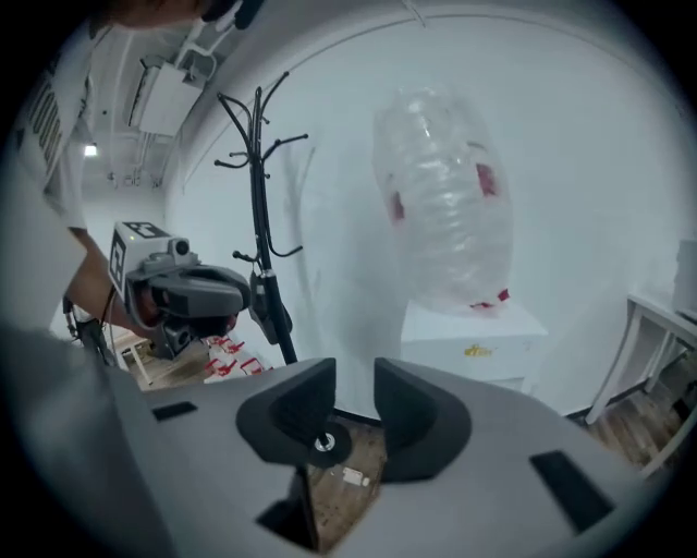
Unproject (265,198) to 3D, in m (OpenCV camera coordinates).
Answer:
(-0.298, -0.267, 0.502)

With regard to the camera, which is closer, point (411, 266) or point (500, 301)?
point (500, 301)

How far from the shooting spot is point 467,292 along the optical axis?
289mm

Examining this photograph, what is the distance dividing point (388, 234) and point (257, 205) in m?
0.47

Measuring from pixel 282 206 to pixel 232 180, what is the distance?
1.926 ft

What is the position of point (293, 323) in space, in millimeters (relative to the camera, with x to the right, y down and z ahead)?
(-319, 261, 863)

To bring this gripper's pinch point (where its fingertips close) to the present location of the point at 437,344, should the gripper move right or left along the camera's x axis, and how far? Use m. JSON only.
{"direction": "right", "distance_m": 0.169}

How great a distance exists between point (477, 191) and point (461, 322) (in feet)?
0.81

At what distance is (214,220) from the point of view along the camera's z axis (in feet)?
3.56

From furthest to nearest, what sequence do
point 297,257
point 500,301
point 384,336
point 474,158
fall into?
1. point 297,257
2. point 384,336
3. point 500,301
4. point 474,158

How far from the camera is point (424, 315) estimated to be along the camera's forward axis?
0.35 metres

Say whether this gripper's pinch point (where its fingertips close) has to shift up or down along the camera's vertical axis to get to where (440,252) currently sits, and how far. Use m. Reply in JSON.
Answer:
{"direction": "up", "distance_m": 0.099}

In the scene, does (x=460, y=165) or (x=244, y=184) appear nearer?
(x=460, y=165)

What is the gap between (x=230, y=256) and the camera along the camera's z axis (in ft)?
3.41

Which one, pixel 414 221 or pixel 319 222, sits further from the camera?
pixel 319 222

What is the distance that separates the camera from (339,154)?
22.40 inches

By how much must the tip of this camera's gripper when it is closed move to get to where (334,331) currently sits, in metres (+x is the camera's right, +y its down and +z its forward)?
(-0.070, 0.211, 0.644)

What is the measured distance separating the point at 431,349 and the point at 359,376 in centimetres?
60.4

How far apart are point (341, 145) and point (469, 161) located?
0.53 meters

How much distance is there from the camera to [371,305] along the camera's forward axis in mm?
645

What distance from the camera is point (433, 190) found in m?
0.26

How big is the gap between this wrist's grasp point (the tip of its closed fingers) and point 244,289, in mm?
116

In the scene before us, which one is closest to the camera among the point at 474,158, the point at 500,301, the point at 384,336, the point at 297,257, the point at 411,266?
the point at 474,158

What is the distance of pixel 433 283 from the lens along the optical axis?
1.106 ft

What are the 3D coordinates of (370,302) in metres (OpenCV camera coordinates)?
(0.077, 0.105, 0.643)

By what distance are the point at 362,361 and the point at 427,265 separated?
1.923ft

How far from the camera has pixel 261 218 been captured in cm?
50.2
